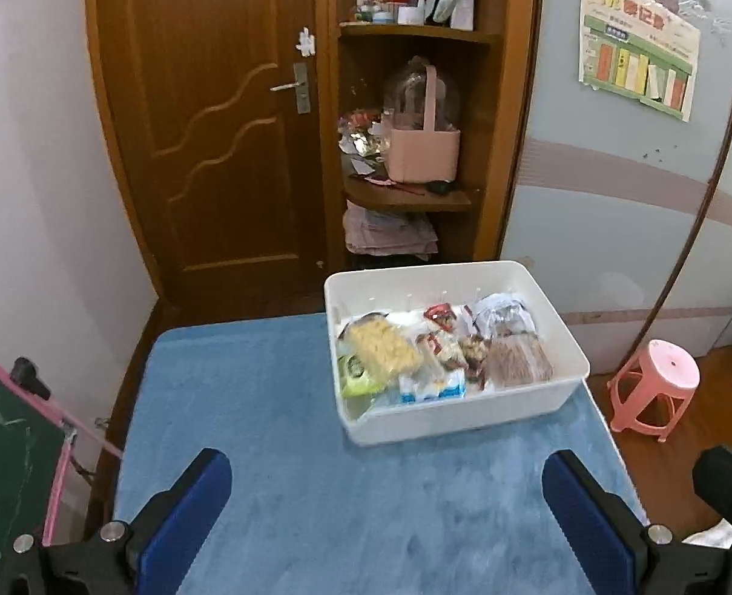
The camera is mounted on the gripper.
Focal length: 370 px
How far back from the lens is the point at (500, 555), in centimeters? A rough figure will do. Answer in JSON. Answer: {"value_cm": 30}
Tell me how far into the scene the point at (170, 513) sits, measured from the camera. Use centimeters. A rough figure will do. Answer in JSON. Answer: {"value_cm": 7}
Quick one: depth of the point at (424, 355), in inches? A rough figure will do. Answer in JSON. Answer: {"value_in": 18}
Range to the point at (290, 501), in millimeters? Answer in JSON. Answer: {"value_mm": 362}
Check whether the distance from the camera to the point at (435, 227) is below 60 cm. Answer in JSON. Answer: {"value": false}
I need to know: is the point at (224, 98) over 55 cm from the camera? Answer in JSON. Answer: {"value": true}
